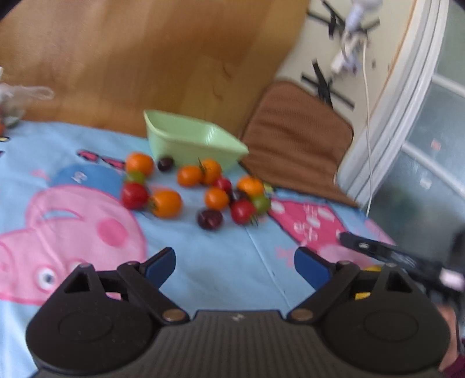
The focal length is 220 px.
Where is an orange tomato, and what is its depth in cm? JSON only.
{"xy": [217, 198], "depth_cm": 25.0}
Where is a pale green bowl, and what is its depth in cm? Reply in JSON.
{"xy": [199, 143], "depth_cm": 29.5}
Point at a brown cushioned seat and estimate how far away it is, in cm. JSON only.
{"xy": [298, 141], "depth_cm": 54.3}
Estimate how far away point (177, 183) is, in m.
0.28
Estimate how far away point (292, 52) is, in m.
0.41
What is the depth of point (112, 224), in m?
0.17
